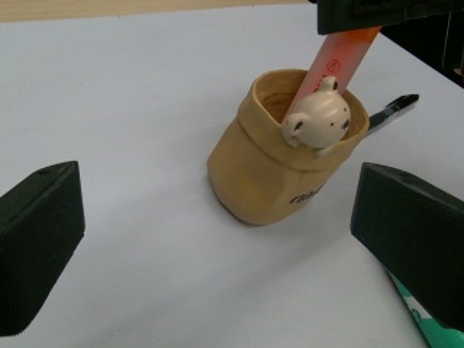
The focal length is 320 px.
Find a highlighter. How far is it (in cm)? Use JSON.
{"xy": [345, 47], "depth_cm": 17.3}
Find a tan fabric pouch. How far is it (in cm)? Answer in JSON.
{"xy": [268, 176], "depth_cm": 18.0}
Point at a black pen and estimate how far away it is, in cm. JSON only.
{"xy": [408, 99], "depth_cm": 35.2}
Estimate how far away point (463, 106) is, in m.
0.398
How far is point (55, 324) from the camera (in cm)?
15.4
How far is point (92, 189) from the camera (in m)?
0.207
